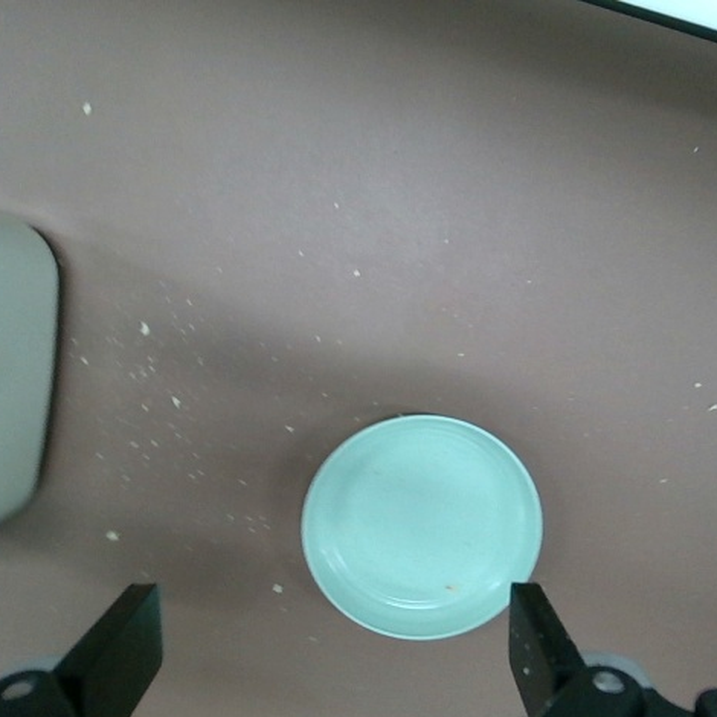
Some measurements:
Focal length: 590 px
> How big is the sideways gap from the hand to the blue plate at (421, 517), and which way?
1) 51 mm right 2) 51 mm left
1)
> How much reach is still needed along the approach axis to get level with the blue plate at (421, 517)?
1) 562 mm 2) 342 mm
2)
